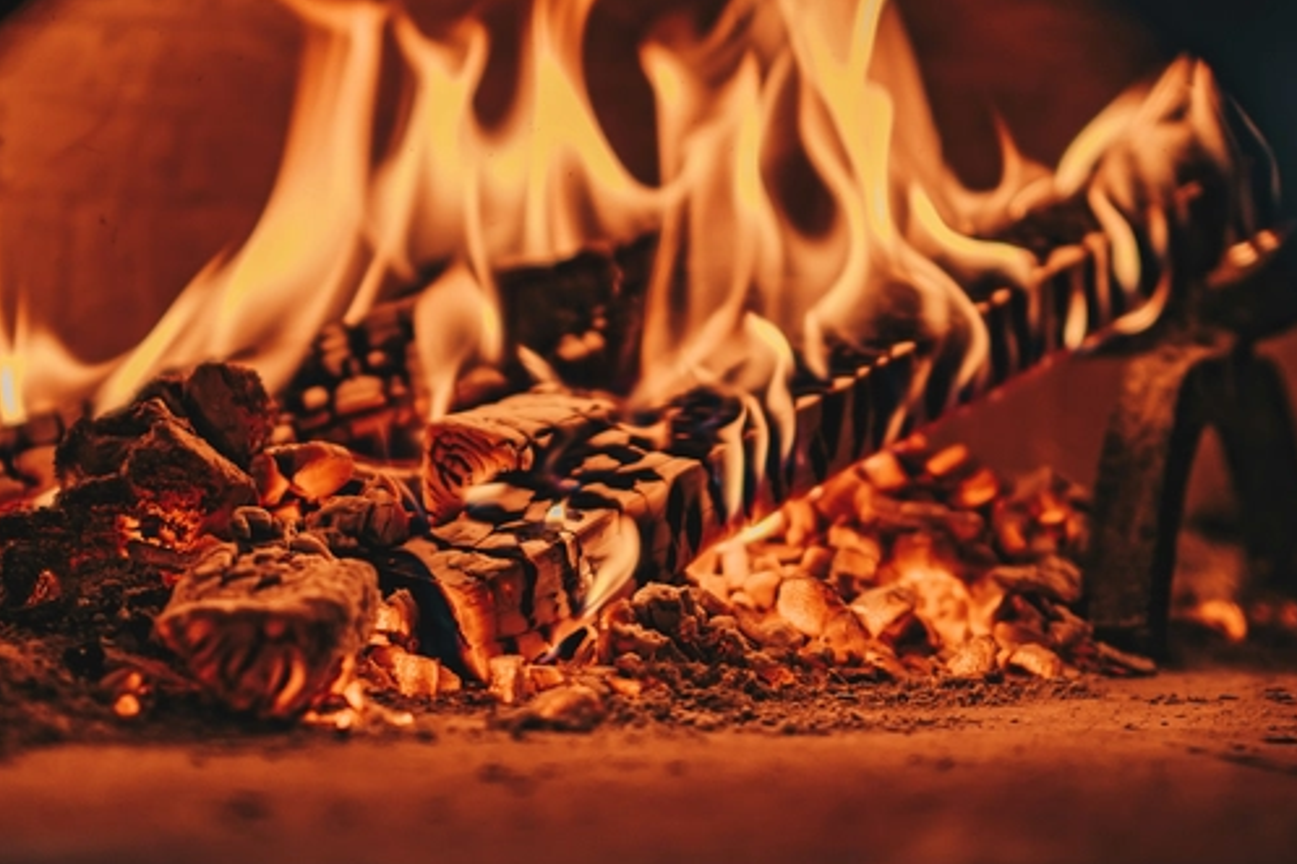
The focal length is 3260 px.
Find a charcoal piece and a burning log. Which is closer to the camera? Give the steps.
Charcoal piece: pixel (270, 625), depth ~ 113.3 cm
Burning log: pixel (533, 319), depth ~ 136.2 cm
Comparison: 113.3 < 136.2
Closer: charcoal piece
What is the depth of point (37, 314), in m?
1.31
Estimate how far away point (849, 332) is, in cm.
127.1
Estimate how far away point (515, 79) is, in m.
1.35
